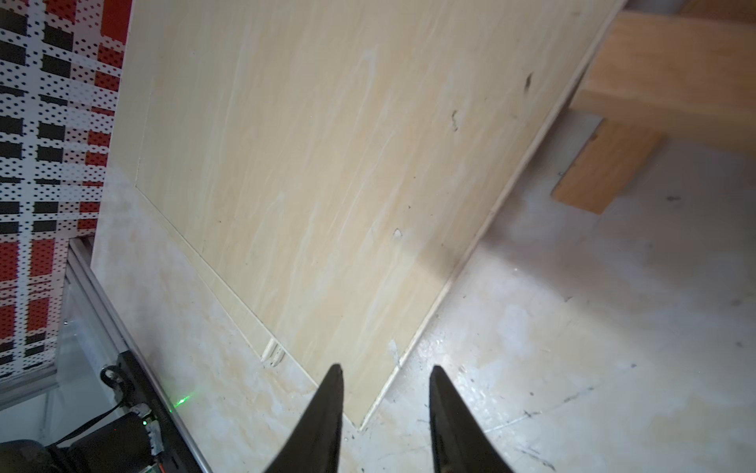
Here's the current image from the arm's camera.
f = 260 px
How would you describe where the easel at (675, 81) is, relative to the fingers, on all three gripper axes (m)? -> right by 0.08 m, then up by 0.09 m, then forward by 0.02 m
